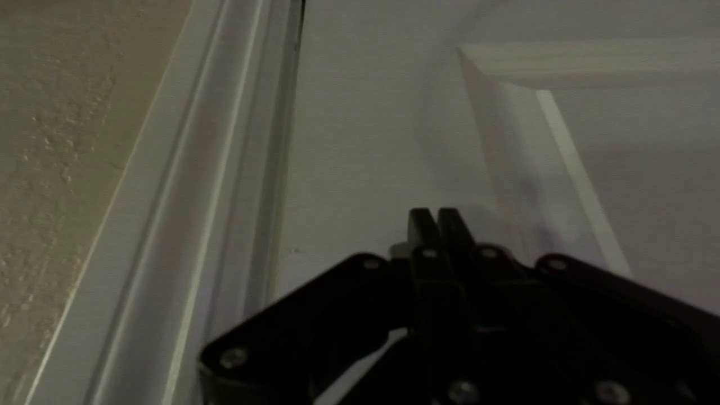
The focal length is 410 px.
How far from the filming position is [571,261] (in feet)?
0.395

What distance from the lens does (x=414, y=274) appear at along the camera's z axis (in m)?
0.115

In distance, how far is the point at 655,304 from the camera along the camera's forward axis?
103mm

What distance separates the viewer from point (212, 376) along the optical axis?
79mm

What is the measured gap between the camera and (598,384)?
70 millimetres

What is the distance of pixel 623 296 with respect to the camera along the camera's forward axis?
106mm

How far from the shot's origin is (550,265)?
12.1 centimetres

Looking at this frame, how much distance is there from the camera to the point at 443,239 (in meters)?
0.153

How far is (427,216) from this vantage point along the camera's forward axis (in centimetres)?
16.0

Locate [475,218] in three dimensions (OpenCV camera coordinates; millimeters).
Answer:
(57, 7, 209)
